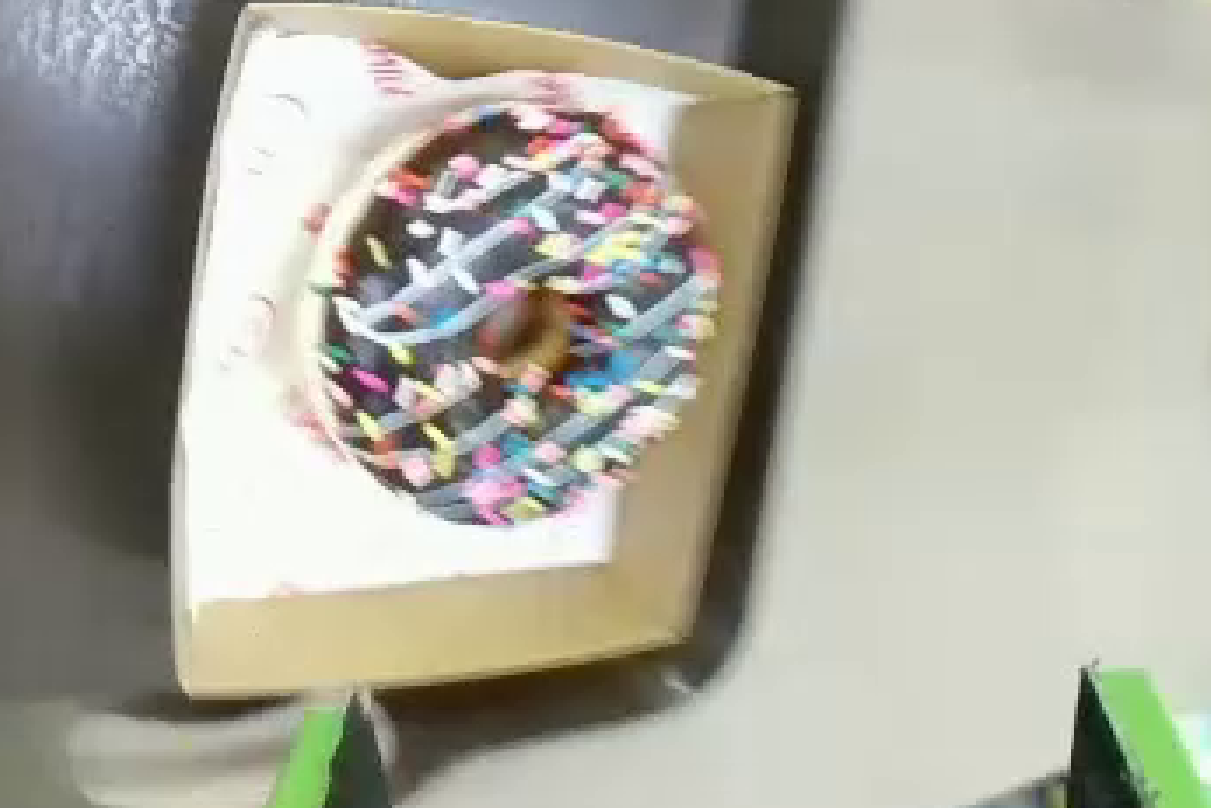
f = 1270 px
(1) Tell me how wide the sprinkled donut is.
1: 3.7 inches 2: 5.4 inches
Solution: 1
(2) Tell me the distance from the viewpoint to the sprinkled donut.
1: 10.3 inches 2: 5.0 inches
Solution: 1
